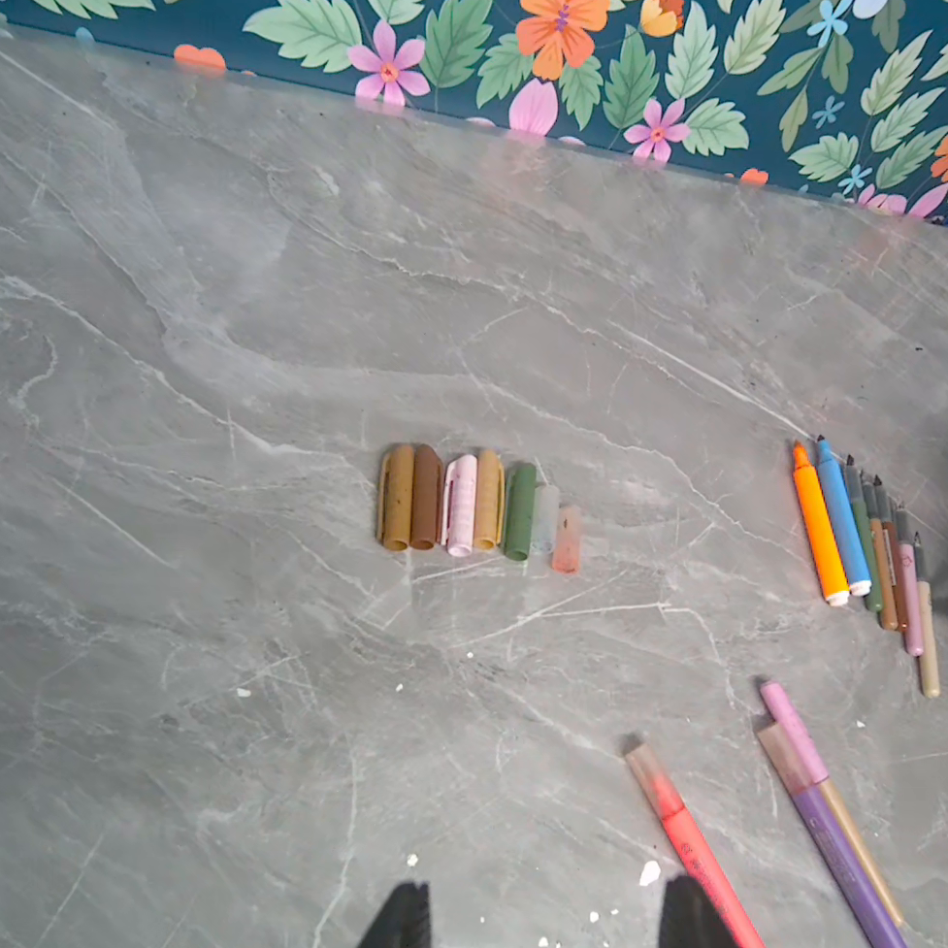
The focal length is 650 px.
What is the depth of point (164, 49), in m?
0.453
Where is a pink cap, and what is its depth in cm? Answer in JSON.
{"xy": [779, 705], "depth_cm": 38.6}
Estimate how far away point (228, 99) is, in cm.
44.3
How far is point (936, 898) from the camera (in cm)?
38.3
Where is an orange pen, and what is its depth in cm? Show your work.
Position in the image: (825, 548)
Endpoints: (796, 443), (839, 605)
Apparent span = sqrt((839 - 796)**2 + (605 - 443)**2) = 168 px
True span ~ 12.0 cm
Distance = focal length * true span / apparent span = 650 * 12.0 / 168 = 46.4 cm
